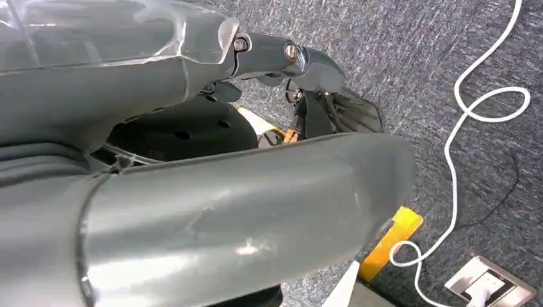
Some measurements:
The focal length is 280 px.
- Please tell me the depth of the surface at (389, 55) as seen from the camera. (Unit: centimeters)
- about 56.6 centimeters
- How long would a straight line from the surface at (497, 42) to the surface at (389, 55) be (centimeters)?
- about 17.5 centimeters
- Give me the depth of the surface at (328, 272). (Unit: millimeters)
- about 792 millimeters
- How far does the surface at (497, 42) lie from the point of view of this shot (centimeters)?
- about 47.7 centimeters
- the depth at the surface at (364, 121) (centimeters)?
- about 61.4 centimeters
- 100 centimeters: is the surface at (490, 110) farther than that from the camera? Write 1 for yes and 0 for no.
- 0
